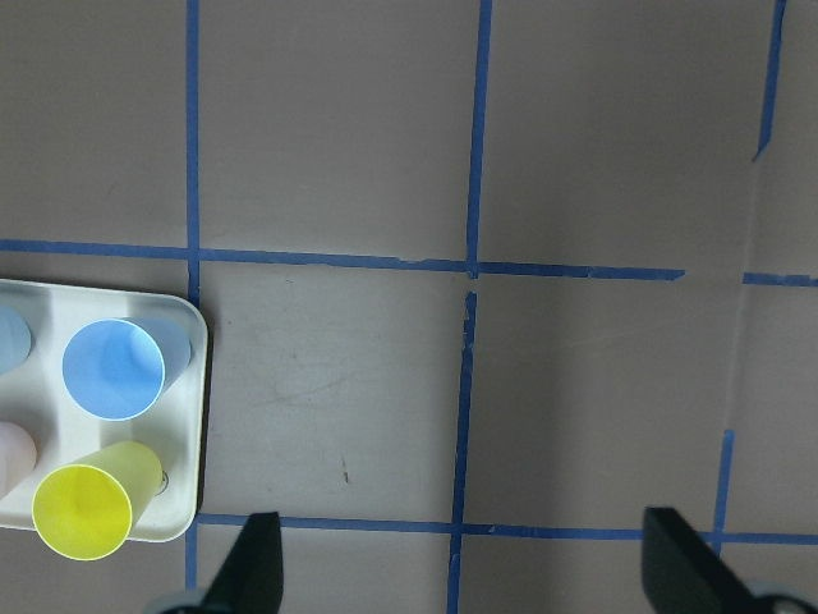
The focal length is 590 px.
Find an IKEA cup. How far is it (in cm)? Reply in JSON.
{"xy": [15, 335], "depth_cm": 49.4}
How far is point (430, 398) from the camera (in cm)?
53.1
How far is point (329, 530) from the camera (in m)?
0.545
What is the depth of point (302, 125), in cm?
50.1
